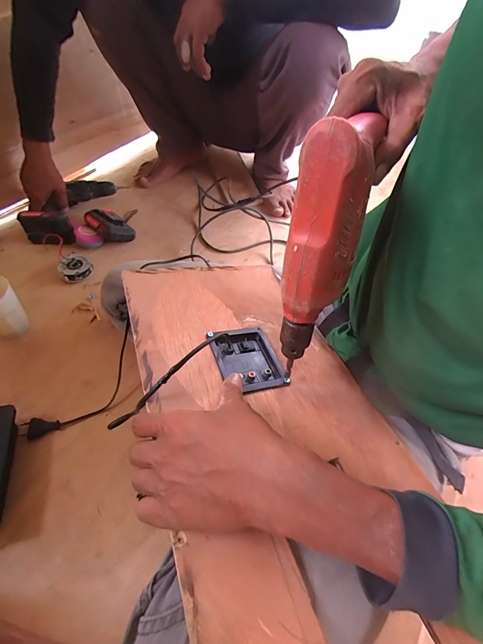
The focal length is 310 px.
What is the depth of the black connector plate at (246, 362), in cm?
38.2
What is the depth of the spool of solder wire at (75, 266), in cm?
69.1
